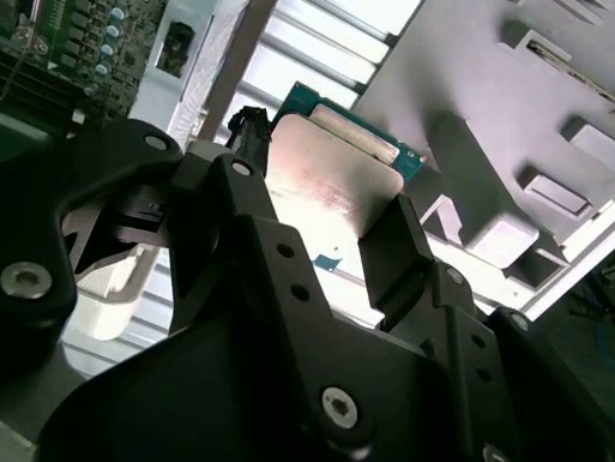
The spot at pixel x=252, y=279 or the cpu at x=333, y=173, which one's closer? the spot at pixel x=252, y=279
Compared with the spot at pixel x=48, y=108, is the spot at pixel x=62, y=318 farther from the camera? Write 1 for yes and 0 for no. 0
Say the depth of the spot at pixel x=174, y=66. 17.3 centimeters
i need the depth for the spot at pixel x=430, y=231 37.2 centimeters
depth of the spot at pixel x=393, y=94 34.4 centimeters
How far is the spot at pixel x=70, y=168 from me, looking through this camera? 8.7 centimeters
